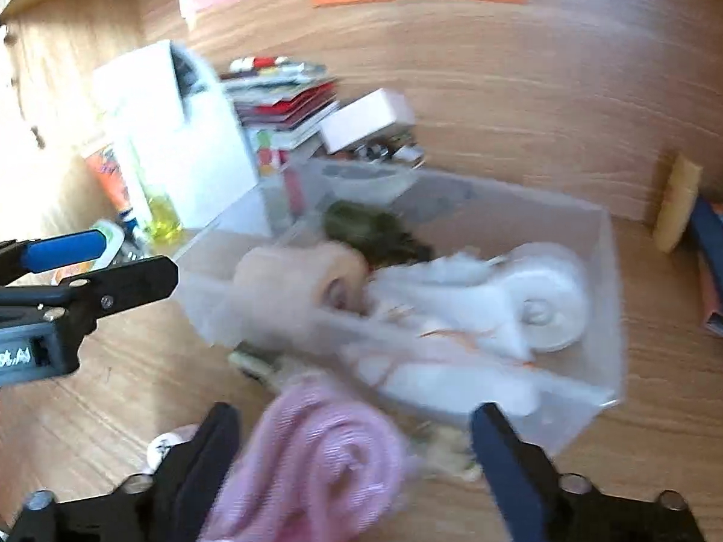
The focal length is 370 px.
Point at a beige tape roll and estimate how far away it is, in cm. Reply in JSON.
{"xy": [276, 285], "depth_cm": 21.0}
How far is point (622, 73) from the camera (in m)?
0.221
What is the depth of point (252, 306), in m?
0.195
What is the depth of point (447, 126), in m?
0.338
